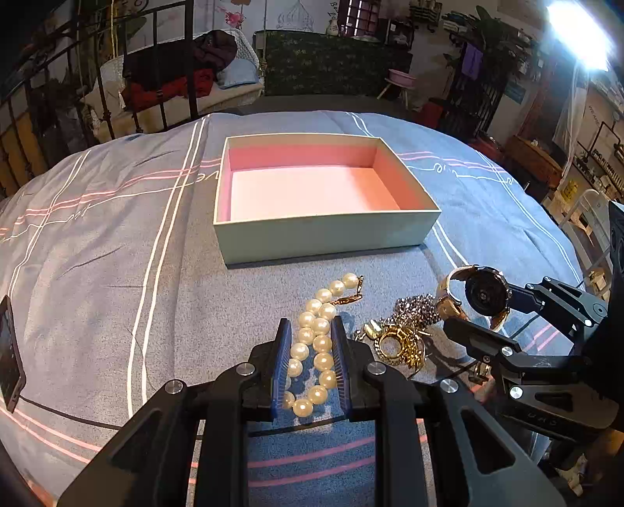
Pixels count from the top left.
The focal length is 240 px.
Point x=110, y=222 is more remote from the camera than point x=353, y=348 by 13.3 cm.
When point x=197, y=133 and point x=132, y=376 are compared by distance to the camera, the closer is point x=132, y=376.
For point x=480, y=213 versus point x=327, y=238, closer to the camera is point x=327, y=238.
The distance between the lens and point x=153, y=387 is 12.5 cm.
In the real scene, point x=110, y=222 and point x=327, y=238 are separated by 27.3 cm, point to point.
